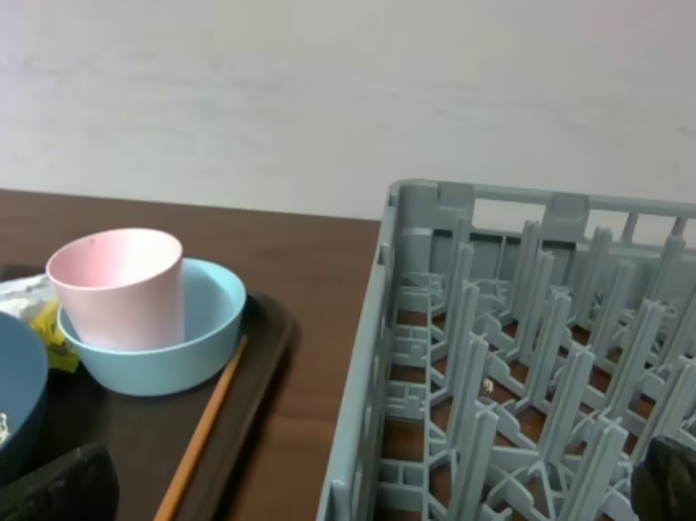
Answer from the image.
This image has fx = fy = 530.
Input: Would taping a card over the left half of the image leave the cup mostly uncovered?
Output: No
Input: To line up the gripper with the cup, which way, left or right, should the gripper be moved in the camera's view?
Output: Left
Input: Which side of the photo is the black tray located at [144, 426] on, left or right?
Output: Left
